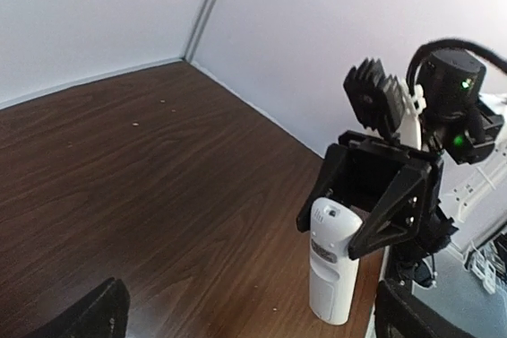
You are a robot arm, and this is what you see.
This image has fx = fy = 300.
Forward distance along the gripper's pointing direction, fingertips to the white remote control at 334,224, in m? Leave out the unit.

0.097

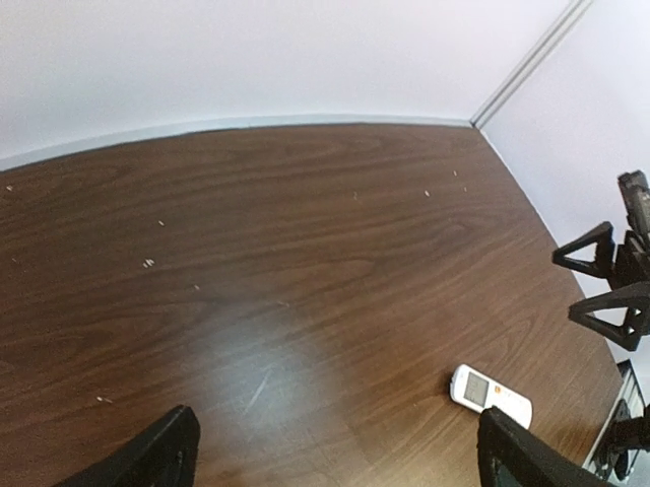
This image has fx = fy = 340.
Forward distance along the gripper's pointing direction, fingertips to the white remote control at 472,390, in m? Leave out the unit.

0.200

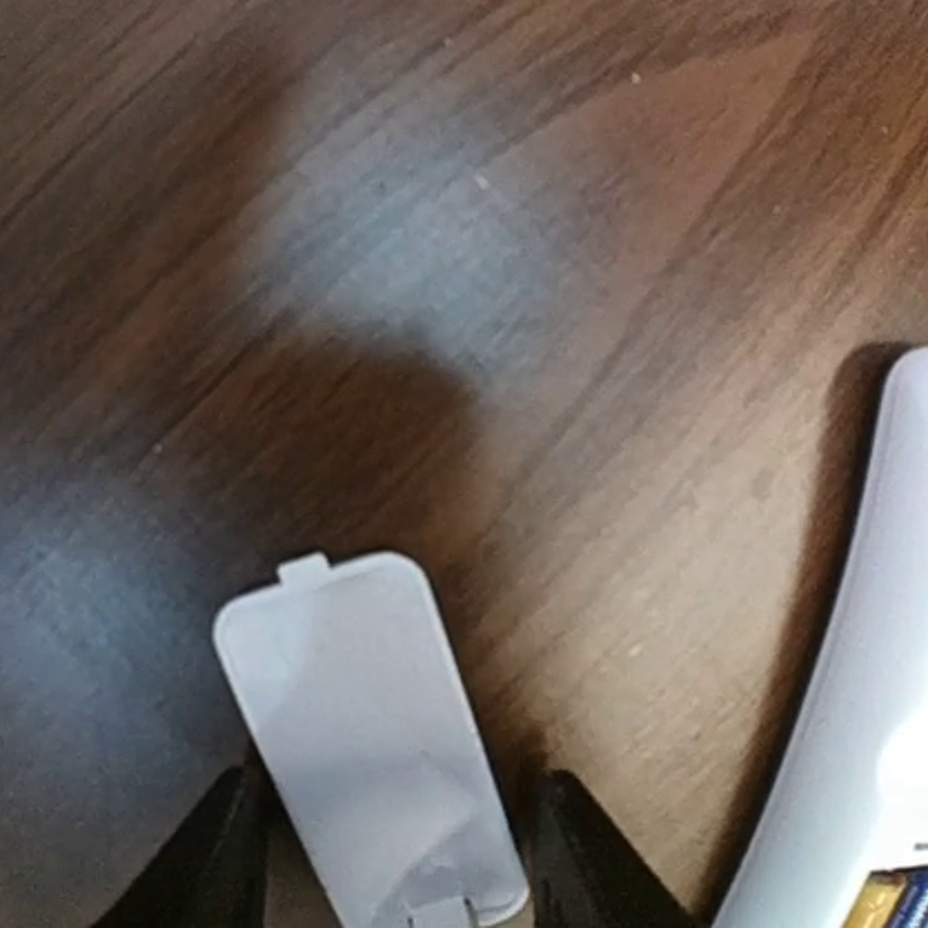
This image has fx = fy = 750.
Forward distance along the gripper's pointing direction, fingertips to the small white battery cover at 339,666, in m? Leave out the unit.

0.006

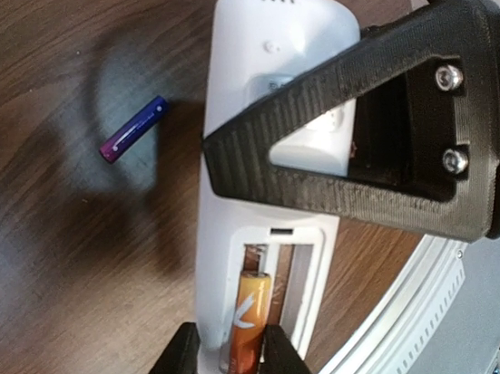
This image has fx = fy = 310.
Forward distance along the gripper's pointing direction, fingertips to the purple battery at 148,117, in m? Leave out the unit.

0.088

